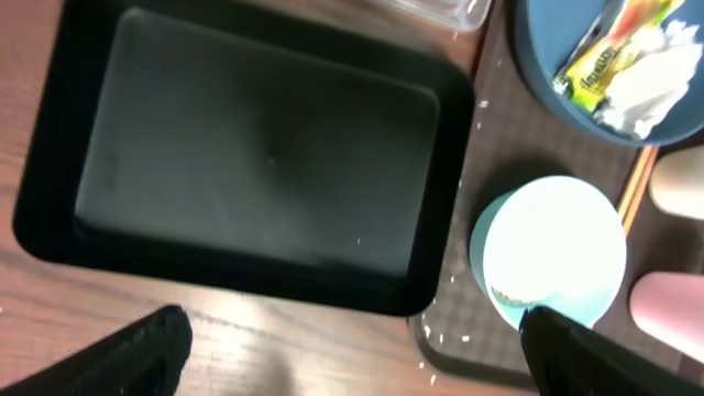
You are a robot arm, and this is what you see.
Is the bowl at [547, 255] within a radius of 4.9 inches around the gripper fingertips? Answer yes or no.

no

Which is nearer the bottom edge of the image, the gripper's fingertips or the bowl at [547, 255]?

the gripper's fingertips

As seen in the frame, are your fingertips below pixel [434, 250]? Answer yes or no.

yes

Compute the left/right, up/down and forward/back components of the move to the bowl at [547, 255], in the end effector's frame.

right by 6.5 inches, then down by 4.2 inches, then forward by 7.1 inches

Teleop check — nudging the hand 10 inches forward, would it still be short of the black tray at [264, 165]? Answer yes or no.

no

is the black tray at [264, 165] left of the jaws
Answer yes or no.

yes

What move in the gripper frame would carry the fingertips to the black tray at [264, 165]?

left by 2.6 inches, then down by 0.9 inches, then forward by 7.1 inches

